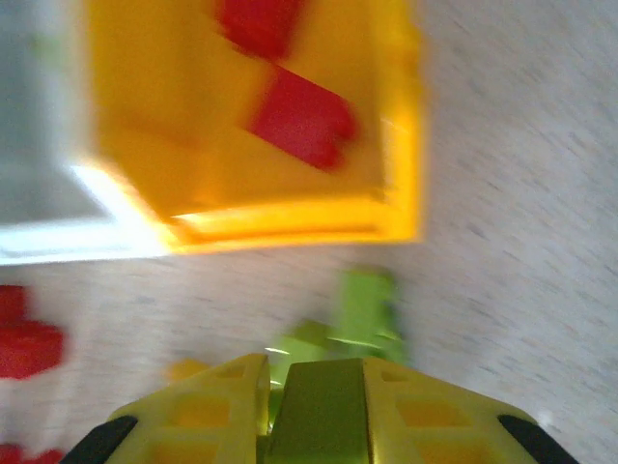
the lime green brick at column 324, row 411 z distance from camera: 7.8 centimetres
the yellow bin at column 252, row 217 camera depth: 16.4 centimetres
farther target (point column 574, row 321, point column 429, row 398): point column 574, row 321
closer one (point column 552, row 26, point column 421, row 417): point column 421, row 417
d(point column 421, row 417, the yellow bin at column 252, row 217): 11.2 centimetres
